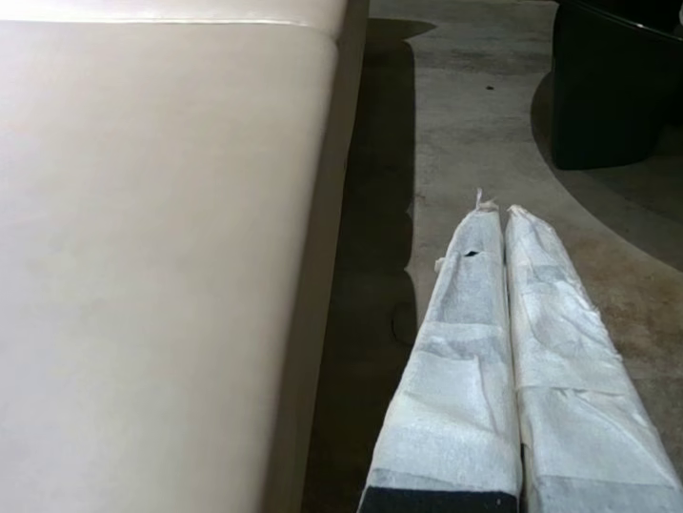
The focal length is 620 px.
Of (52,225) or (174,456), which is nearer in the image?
(174,456)

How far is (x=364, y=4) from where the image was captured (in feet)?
3.793

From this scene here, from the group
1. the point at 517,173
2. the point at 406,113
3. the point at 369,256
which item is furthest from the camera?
the point at 406,113

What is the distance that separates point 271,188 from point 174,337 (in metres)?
0.169

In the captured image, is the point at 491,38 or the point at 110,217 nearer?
the point at 110,217

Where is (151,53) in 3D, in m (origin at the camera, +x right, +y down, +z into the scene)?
(-0.208, -0.228, 0.734)

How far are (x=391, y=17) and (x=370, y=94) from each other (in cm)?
46.3

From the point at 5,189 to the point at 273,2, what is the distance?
0.457 metres

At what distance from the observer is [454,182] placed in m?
1.243

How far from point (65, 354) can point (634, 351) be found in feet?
2.643

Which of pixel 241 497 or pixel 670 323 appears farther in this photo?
pixel 670 323

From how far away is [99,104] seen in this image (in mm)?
644

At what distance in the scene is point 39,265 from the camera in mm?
479

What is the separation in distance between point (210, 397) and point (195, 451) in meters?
0.037

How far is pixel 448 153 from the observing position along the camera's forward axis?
1317mm

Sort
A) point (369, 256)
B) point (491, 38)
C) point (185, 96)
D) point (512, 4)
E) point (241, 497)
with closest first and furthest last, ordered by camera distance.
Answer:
point (241, 497), point (185, 96), point (369, 256), point (491, 38), point (512, 4)

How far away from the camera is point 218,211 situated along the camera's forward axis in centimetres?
52.0

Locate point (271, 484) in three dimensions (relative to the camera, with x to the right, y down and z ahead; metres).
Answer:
(-0.040, 0.136, 0.377)

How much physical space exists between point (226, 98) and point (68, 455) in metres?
0.394

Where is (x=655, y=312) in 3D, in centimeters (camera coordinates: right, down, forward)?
(52.7, 9.4, 96.3)

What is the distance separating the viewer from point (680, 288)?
0.997m

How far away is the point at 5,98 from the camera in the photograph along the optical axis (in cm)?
65.8

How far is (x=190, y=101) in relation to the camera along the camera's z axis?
2.120ft
